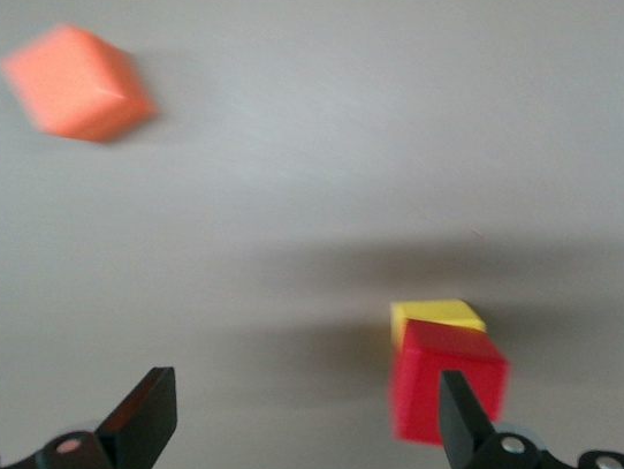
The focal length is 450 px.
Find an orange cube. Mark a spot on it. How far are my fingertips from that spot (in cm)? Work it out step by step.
Where the fingertips would meet: pixel (308, 379), depth ~ 16.4 cm
Orange cube: pixel (77, 87), depth ~ 26.4 cm
Forward = object depth - fingertip depth = 26.4 - 16.4 = 10.0 cm
Right of the fingertips ~ -14.4 cm
Down from the fingertips ~ -13.6 cm
Straight-line distance = sqrt(forward**2 + right**2 + down**2) = sqrt(10.0**2 + (-14.4)**2 + (-13.6)**2) = 22.2 cm
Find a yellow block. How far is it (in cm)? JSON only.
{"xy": [443, 311], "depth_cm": 29.2}
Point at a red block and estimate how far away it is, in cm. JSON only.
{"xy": [433, 348], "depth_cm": 22.7}
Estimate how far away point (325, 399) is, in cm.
32.0
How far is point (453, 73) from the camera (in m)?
0.301
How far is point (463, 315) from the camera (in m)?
0.283
